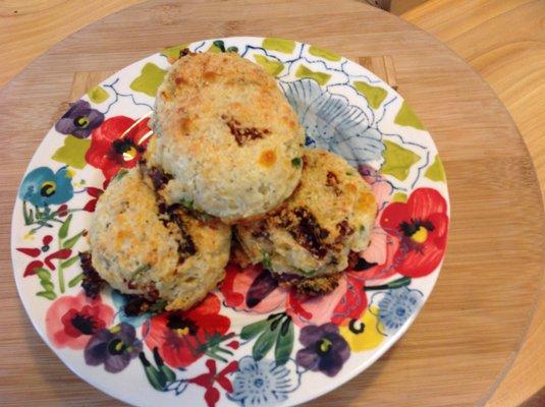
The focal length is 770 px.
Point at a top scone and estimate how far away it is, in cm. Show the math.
Position in the image: (225, 138)
Endpoints: (188, 55), (260, 216)
Size in pixels = sqrt((260 - 188)**2 + (216 - 55)**2) = 176 px
Actual size ~ 8.0 cm
Depth = focal length * actual size / size in pixels = 770 * 8.0 / 176 = 35.0 cm
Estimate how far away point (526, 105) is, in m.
0.478
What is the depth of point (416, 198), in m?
0.380
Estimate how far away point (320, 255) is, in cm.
35.9
